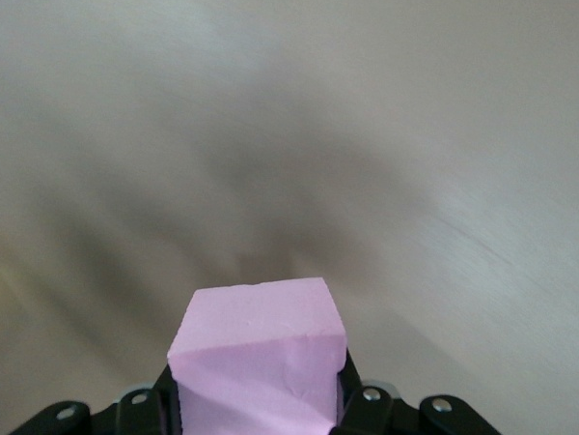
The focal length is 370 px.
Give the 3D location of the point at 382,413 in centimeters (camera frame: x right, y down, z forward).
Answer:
(2.6, 5.5, 10.4)

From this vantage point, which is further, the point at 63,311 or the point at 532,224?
the point at 63,311

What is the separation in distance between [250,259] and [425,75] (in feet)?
0.547

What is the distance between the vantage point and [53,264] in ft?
1.010

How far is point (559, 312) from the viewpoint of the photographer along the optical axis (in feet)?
0.730

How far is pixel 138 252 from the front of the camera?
28.8 cm

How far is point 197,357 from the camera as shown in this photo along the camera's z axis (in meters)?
0.129

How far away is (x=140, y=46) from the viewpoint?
27.8 centimetres

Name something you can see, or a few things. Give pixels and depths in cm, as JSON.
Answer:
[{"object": "pink cube", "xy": [261, 359], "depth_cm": 13.0}]

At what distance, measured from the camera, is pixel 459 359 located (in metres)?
0.237

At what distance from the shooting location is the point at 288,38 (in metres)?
0.251

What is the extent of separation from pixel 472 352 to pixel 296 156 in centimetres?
17.0

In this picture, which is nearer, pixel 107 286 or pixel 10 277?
pixel 107 286

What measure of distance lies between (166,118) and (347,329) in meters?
0.199

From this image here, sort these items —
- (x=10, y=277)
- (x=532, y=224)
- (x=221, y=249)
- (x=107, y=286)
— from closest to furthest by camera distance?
(x=532, y=224) < (x=221, y=249) < (x=107, y=286) < (x=10, y=277)

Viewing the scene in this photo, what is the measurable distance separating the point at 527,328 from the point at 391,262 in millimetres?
90

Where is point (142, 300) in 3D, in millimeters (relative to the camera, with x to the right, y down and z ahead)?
(-115, 64, 290)

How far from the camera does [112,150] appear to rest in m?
0.288
